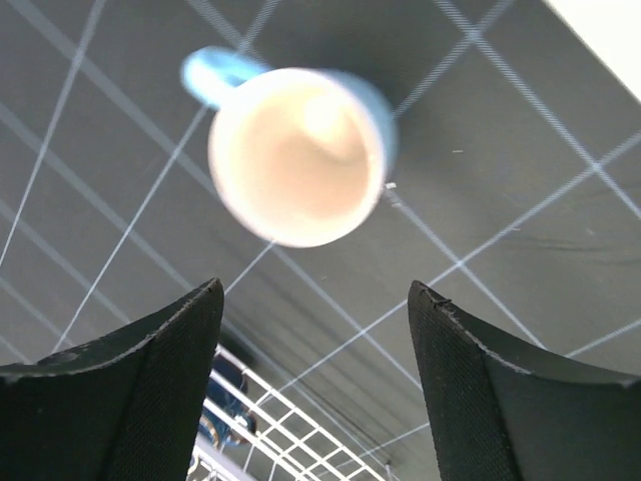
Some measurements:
Give me the fingertip distance to the dish rack seen at (290, 446). A rough figure will do. around 0.35 m
How far do the fingertips need to slide left or right to match up with the light blue mug seen at (303, 137)? A rough figure will do. 0.01 m left
how far ahead of the gripper tips is the light blue mug seen at (303, 137) along its axis
A rough figure will do. around 0.14 m
